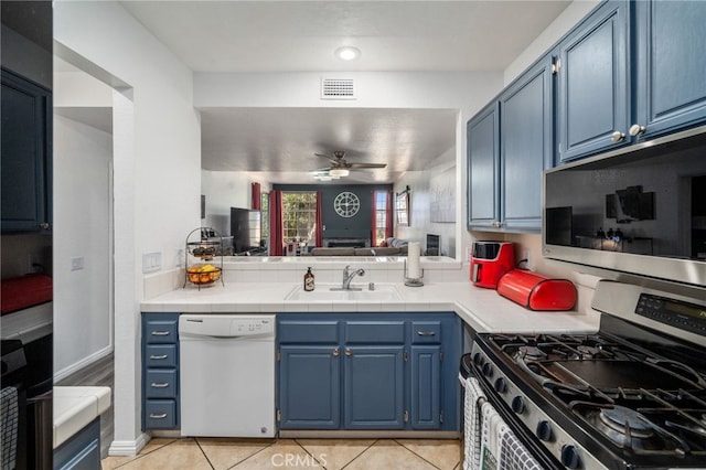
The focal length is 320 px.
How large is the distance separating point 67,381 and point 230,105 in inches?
102

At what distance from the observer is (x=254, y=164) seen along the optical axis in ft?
17.5

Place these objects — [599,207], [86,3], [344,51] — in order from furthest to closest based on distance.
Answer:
[344,51]
[86,3]
[599,207]

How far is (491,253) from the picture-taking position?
7.09ft

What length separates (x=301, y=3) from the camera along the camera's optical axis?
1719 mm

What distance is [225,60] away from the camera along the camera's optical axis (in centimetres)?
226

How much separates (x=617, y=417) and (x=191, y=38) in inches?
106

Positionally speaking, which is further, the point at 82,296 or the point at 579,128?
the point at 82,296

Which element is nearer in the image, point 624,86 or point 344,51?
point 624,86

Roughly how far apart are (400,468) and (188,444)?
125 centimetres

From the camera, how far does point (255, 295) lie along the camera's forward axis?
6.71 ft

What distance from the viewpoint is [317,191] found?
30.0ft

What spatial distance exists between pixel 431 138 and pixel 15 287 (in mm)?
3557

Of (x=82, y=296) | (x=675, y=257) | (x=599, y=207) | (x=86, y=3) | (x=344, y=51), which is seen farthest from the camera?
(x=82, y=296)

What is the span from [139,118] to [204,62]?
720mm

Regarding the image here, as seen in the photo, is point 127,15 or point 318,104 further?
point 318,104

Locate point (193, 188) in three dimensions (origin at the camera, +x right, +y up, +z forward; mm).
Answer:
(-1231, 362, 2438)

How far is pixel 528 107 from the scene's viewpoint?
1.68 metres

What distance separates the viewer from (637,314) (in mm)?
1138

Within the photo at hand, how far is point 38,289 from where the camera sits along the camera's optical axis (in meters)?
0.49

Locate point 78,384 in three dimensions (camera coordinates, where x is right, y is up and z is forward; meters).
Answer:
(-2.18, -1.19, 2.51)

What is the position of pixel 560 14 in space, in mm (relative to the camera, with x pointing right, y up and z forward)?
(1184, 1253, 1798)

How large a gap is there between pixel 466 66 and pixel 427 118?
49cm
